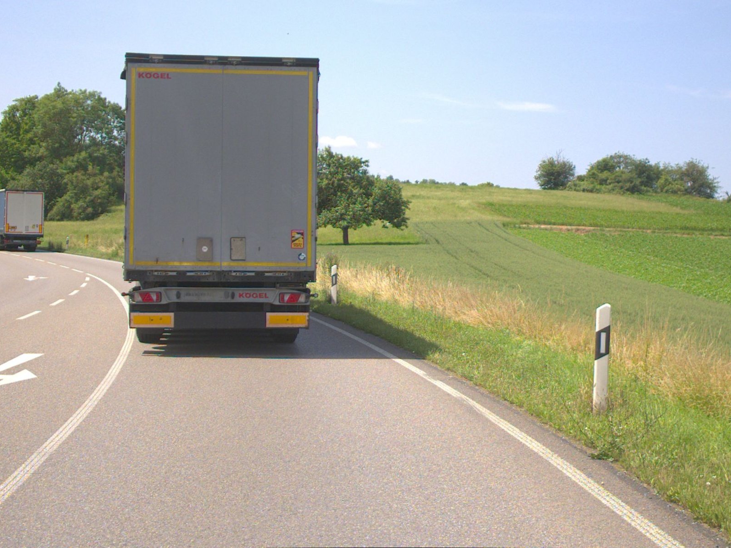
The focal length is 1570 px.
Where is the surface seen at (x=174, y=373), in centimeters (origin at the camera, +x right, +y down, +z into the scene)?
(-221, 115, 1814)

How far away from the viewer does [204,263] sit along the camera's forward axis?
20085 millimetres

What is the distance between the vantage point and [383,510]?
8990 millimetres

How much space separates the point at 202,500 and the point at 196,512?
56cm

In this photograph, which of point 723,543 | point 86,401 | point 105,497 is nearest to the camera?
point 723,543

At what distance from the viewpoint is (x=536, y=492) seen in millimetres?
9856

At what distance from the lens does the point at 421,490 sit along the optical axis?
9940 millimetres

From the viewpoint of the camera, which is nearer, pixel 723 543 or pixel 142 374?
pixel 723 543

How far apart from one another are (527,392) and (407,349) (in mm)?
7172

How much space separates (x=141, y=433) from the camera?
41.4 feet

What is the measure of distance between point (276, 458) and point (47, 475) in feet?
5.46

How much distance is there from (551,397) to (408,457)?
12.9ft

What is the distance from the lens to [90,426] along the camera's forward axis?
13.1 meters

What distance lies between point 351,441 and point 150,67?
9.07 m

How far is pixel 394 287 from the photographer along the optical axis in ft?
120

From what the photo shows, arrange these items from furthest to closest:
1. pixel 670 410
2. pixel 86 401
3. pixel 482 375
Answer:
pixel 482 375
pixel 86 401
pixel 670 410

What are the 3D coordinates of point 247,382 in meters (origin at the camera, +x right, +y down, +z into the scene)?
(-1.27, 1.18, 17.01)

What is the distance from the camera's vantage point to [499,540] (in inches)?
320

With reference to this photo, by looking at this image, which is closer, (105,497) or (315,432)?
(105,497)

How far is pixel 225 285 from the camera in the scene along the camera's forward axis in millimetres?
23673

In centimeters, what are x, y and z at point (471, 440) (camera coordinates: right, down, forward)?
(83, 129, 1221)

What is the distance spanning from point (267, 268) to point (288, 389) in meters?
4.10

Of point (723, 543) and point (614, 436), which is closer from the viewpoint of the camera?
point (723, 543)
